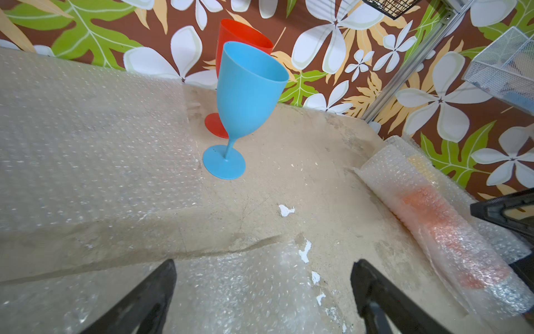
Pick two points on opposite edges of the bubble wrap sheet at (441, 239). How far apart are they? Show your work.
Physical size ≈ 9.1 cm
Endpoints: (425, 254), (464, 219)
Size in the image = √((464 - 425)² + (254 - 219)²) = 52 px
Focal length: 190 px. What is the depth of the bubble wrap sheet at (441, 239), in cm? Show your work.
Depth = focal length × physical size / size in the image = 190 × 9.1 / 52 = 33.2 cm
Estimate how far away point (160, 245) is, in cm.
21.0
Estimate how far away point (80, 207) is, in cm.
20.3
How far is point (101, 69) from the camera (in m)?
0.352
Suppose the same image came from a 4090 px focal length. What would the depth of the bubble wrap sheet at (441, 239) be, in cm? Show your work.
Depth = focal length × physical size / size in the image = 4090 × 9.1 / 52 = 715.8 cm
